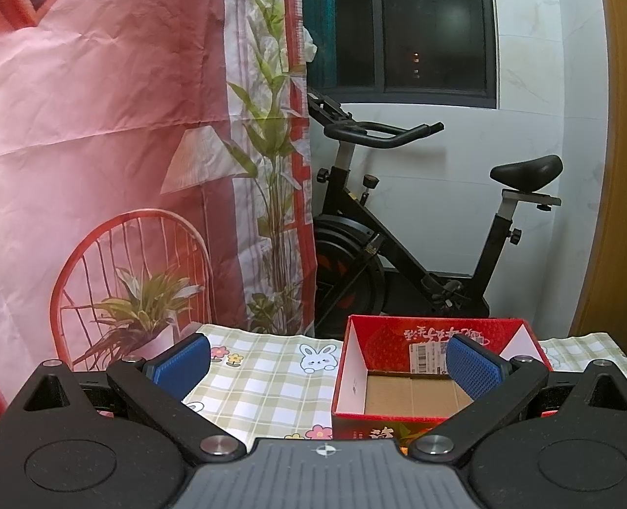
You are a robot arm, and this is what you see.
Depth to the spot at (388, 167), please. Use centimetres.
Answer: 146.0 centimeters.
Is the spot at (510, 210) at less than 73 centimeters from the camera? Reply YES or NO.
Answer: NO.
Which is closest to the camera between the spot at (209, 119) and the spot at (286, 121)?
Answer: The spot at (209, 119).
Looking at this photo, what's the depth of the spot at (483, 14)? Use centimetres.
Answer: 117.1 centimeters.
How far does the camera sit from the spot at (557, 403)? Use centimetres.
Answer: 7.7 centimeters.
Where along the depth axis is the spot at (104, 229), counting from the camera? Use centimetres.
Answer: 53.9 centimeters.
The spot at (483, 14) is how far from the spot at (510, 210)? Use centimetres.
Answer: 88.1 centimeters.
